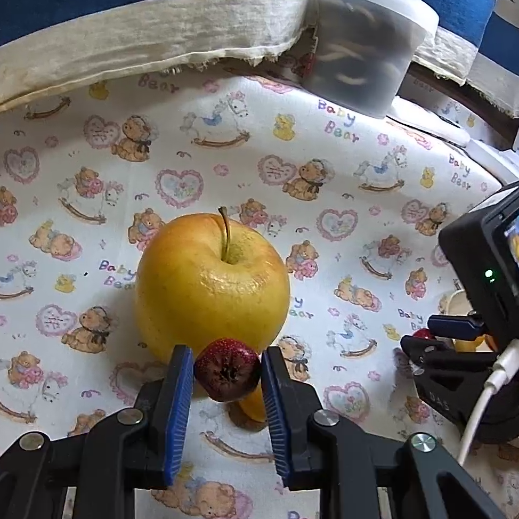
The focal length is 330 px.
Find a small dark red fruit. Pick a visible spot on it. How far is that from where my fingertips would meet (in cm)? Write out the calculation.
Where the fingertips would meet: at (222, 355), depth ≈ 13.1 cm
Small dark red fruit: at (226, 376), depth ≈ 12.0 cm
Forward = object depth − fingertip depth = 12.0 − 13.1 = -1.1 cm
Right of the fingertips ≈ 0.1 cm
Down from the fingertips ≈ 0.6 cm
Distance = √(forward² + right² + down²) = √((-1.1)² + 0.1² + 0.6²) = 1.3 cm
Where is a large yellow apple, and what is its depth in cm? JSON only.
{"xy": [213, 285], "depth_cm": 15.1}
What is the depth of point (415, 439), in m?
0.065
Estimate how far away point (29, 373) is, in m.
0.160
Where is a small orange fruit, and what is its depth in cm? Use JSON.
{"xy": [253, 407], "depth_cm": 16.1}
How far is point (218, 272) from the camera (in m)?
0.155
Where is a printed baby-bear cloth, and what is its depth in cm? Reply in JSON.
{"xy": [11, 234], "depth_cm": 23.6}
